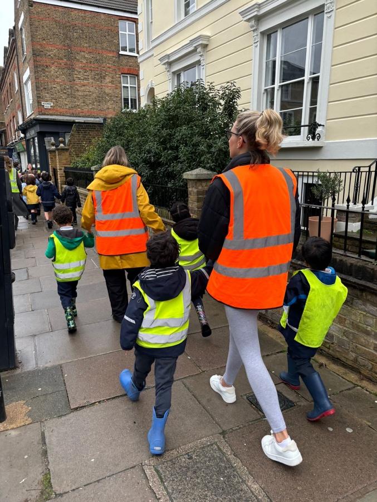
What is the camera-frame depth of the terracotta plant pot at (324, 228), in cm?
409.4
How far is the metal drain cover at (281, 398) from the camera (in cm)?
283.0
